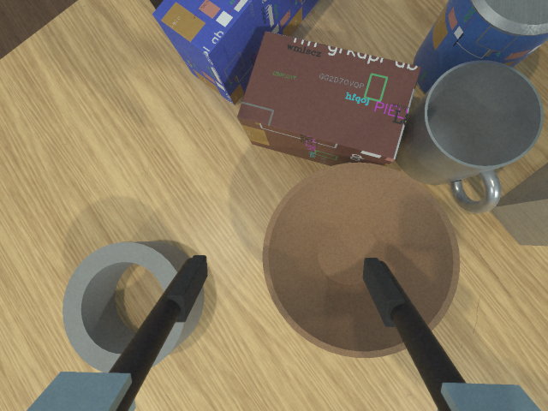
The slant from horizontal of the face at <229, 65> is 90°.
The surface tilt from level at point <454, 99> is 88°.
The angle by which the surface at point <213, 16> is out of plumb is 90°.
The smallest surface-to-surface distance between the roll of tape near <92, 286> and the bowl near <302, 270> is 7.0 centimetres.
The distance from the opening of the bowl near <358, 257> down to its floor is 5.2 centimetres.
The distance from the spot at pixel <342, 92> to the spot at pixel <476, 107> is 12.8 centimetres.
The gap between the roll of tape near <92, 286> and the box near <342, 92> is 12.9 centimetres.
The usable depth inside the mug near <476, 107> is 7.7 centimetres.
